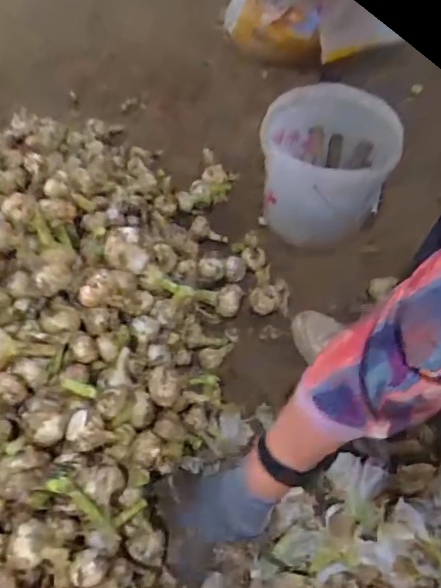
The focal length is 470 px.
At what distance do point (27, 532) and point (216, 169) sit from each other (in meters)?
0.747

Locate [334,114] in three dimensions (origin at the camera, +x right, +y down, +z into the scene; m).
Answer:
(0.215, -0.340, 0.897)

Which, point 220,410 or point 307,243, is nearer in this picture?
point 220,410

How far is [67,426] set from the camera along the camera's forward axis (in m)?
0.632

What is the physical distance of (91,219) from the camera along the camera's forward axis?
0.818m

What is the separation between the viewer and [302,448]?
1.765 ft

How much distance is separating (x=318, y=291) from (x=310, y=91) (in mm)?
368

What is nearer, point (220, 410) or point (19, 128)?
point (220, 410)

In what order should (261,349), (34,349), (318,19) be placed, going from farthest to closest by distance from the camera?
(318,19), (261,349), (34,349)

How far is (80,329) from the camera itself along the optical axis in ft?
2.392

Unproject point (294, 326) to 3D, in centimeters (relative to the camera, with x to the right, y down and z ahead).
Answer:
(12.6, 5.6, 81.1)

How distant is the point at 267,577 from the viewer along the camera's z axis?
2.075 ft

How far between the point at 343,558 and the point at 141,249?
534mm

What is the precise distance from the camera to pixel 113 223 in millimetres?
859

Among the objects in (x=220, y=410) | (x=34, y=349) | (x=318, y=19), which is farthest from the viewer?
(x=318, y=19)

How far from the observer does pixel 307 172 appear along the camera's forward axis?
776 millimetres

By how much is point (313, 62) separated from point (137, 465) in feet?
3.416

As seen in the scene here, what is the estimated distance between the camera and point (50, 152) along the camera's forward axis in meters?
0.946

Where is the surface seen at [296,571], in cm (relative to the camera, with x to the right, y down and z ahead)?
(10.0, 36.6, 62.3)

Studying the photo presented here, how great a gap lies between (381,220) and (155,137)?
567mm

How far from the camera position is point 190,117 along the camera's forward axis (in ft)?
3.651

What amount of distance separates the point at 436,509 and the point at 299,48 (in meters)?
1.010

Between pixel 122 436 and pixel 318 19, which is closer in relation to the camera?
pixel 122 436
